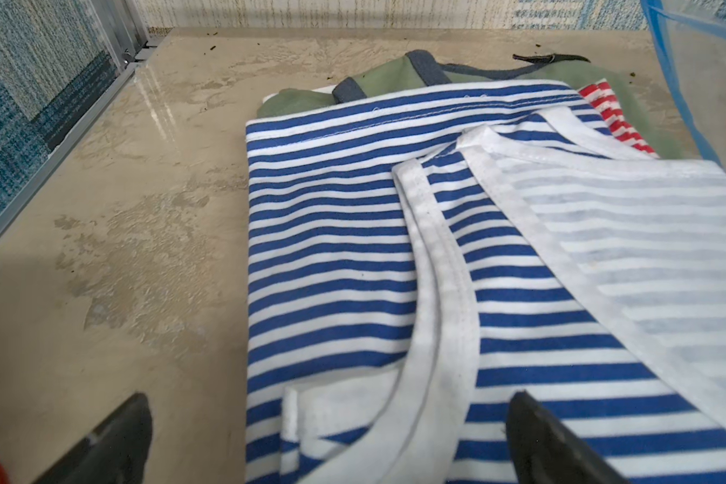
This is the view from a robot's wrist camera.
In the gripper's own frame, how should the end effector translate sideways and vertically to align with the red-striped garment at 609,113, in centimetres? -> It's 16.0 cm to the right and 3.7 cm up in the gripper's frame.
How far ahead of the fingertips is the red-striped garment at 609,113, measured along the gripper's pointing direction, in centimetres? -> 14.4 cm ahead.
